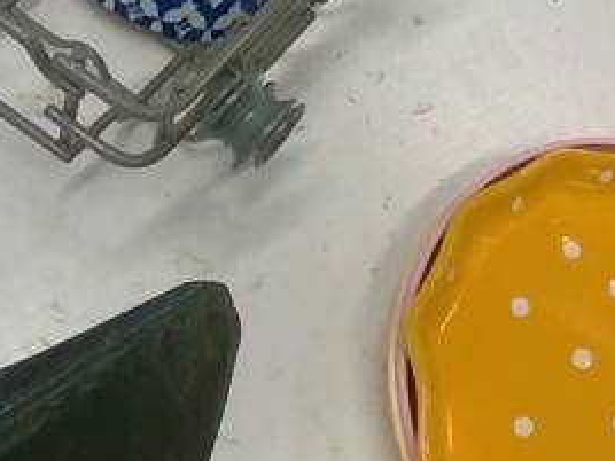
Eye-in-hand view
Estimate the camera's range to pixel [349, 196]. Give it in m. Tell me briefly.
In camera coordinates, pixel [349, 196] has a depth of 0.412 meters.
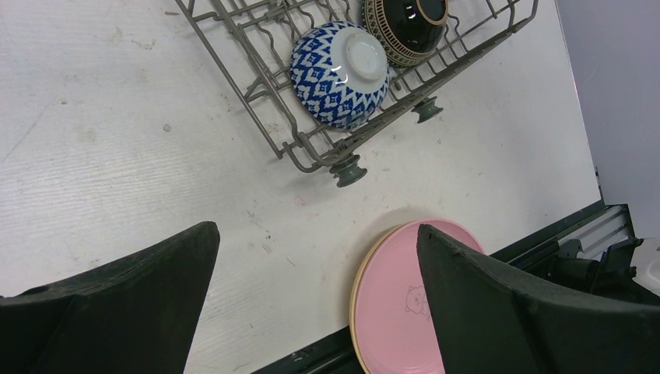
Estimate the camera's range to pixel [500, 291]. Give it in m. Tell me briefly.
In camera coordinates, pixel [500, 291] has a depth of 0.077 meters.
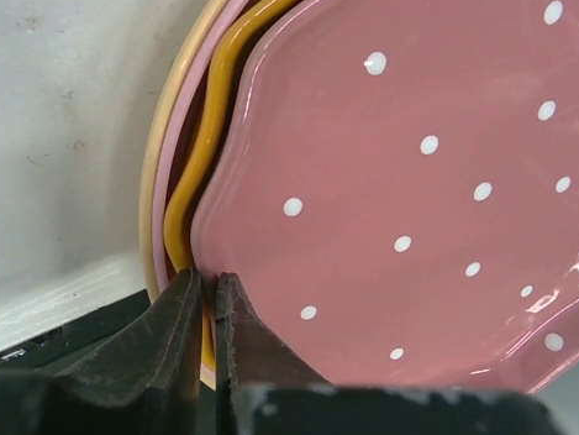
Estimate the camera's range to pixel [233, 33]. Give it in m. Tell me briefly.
In camera coordinates, pixel [233, 33] has a depth of 0.121 meters.
